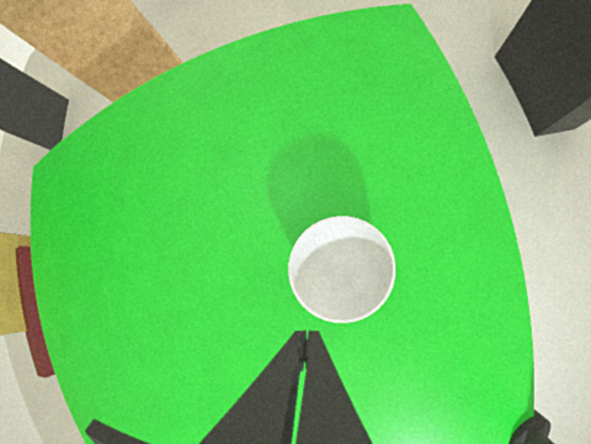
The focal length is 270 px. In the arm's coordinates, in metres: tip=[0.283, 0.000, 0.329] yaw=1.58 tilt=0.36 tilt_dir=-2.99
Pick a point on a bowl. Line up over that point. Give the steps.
Bowl: at (341, 269)
Spot straight below the gripper: (336, 276)
Gap right in the image ≈ 0.007 m
Gap up in the image ≈ 0.010 m
Image right, in the arm's axes = (cos(yaw), sin(yaw)) = (cos(1.58), sin(1.58)) = (-0.009, 1.000)
Image up, in the arm's axes = (-sin(yaw), cos(yaw)) = (-1.000, -0.009)
Move = gap right * image right + gap up * image up = 0.007 * (-0.009, 1.000) + 0.010 * (-1.000, -0.009) = (-0.010, 0.007) m
New position = tip + move = (0.283, 0.000) + (-0.010, 0.007) = (0.273, 0.007) m
Distance to move = sqrt((-0.010)^2 + 0.007^2) = 0.012 m
Lined up already (within 0.02 m)? 0.012 < 0.02, so yes
